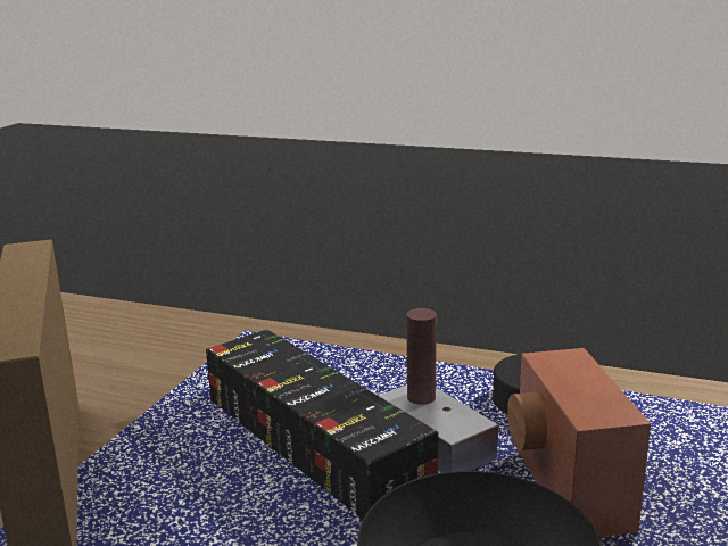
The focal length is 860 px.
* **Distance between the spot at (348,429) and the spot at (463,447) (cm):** 7 centimeters
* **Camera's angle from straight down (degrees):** 69°
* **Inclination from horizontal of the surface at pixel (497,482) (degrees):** 62°
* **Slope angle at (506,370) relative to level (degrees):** 0°
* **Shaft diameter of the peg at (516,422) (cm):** 3 centimeters
